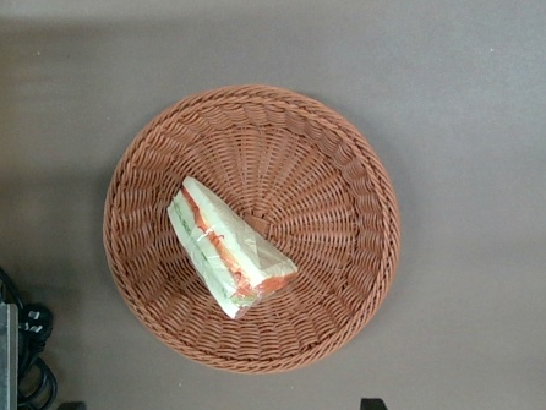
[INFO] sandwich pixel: column 230, row 247
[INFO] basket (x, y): column 312, row 126
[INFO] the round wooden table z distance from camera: can't see any round wooden table
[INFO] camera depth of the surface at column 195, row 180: 0.48 m
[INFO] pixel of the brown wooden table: no brown wooden table visible
